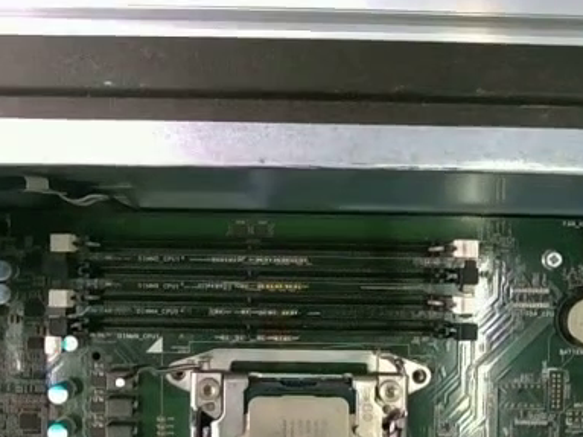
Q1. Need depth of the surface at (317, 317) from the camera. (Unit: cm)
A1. Around 23.2 centimeters.

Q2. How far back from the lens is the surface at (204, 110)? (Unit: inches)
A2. About 3.4 inches from the camera.

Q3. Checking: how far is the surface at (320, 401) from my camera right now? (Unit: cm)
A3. Roughly 22.3 centimeters from the viewpoint.

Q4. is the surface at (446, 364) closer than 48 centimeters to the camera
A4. yes

